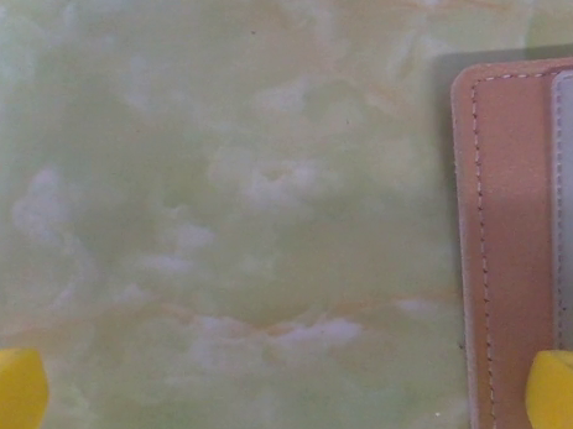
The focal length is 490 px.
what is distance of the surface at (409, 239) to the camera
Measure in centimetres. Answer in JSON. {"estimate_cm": 9.9}
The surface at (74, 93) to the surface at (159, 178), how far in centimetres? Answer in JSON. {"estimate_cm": 2.6}
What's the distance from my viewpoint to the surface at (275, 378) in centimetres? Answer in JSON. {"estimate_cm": 10.1}
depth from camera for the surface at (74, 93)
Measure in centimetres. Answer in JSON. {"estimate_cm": 10.0}
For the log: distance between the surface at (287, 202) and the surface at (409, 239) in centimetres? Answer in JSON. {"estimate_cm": 2.6}
